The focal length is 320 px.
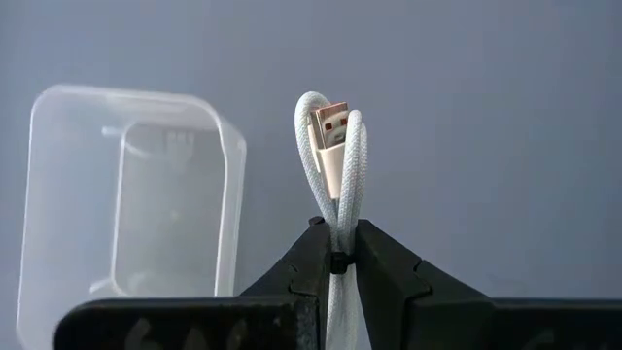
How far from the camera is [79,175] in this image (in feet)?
0.996

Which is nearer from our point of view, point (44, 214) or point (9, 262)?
point (44, 214)

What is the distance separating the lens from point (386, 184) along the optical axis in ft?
0.931

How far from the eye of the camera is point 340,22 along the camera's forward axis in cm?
28.2

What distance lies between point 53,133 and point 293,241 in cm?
20.7

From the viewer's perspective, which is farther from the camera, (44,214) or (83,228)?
(83,228)

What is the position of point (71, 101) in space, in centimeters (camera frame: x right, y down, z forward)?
(-18.3, -5.8, 23.5)

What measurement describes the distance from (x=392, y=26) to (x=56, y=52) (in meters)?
0.319

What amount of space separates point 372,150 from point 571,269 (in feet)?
0.669

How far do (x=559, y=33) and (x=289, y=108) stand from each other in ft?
0.796

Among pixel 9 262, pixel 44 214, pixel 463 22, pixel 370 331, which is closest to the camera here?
pixel 370 331

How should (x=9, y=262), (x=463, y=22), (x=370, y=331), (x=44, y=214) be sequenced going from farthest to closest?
(x=9, y=262) → (x=463, y=22) → (x=44, y=214) → (x=370, y=331)

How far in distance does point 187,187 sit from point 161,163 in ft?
0.108

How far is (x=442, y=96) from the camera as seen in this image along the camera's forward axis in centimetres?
27.7

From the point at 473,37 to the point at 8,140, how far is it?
1.479 feet

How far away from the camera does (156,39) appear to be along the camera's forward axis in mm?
294

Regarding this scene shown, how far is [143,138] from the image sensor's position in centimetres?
29.7

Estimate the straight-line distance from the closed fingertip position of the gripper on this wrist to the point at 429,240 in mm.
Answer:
200

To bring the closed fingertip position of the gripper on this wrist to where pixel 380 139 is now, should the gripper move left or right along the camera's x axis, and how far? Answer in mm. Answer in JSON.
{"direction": "right", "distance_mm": 50}

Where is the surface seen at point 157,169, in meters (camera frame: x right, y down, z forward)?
(-0.148, -0.008, 0.298)

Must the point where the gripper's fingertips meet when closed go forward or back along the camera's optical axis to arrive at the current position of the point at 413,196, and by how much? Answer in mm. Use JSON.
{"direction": "forward", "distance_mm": 173}

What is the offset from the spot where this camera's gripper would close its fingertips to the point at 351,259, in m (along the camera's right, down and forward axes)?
(0.002, 0.007, -0.009)

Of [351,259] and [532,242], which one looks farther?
[532,242]

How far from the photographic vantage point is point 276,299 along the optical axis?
36mm

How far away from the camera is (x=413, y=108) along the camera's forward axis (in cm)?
27.9

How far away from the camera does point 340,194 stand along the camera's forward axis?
0.335 ft

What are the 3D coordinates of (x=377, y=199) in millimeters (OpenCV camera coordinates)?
(58, 20, 285)
